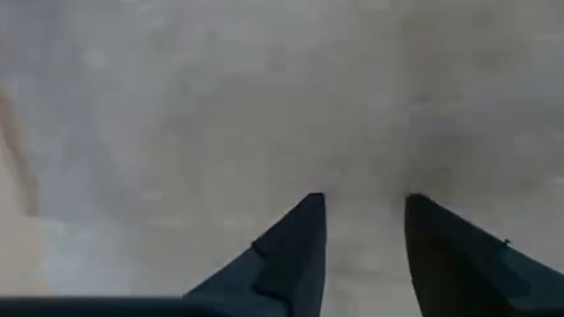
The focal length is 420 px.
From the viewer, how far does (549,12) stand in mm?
82

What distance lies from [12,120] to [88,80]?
1.18 inches

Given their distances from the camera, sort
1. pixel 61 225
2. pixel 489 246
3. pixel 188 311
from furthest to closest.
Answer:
pixel 61 225, pixel 489 246, pixel 188 311

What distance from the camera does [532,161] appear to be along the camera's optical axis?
0.308ft

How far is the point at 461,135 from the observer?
0.316 ft

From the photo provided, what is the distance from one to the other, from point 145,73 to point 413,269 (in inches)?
3.28

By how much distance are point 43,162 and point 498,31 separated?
0.13m

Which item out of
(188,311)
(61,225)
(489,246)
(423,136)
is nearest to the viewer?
(188,311)

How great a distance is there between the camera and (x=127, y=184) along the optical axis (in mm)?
126

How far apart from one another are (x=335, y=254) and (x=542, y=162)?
58 millimetres

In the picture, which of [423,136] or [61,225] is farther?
[61,225]

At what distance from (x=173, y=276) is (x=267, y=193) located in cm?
4.3

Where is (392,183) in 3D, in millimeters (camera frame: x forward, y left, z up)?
(105, -29, -6)

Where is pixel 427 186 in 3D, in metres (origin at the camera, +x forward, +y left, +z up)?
(0.103, -0.037, -0.007)

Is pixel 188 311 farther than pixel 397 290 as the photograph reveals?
No

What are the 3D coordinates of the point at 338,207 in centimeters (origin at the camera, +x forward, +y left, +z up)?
(11.1, -1.5, -1.3)

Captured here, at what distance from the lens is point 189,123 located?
11.4 cm

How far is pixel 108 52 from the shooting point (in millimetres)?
113

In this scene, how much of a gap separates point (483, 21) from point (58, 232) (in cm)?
13.6

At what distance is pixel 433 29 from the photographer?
0.09 m

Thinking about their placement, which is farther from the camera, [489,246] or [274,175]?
[274,175]

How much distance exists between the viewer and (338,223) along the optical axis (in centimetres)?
11.3

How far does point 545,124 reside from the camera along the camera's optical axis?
90 millimetres
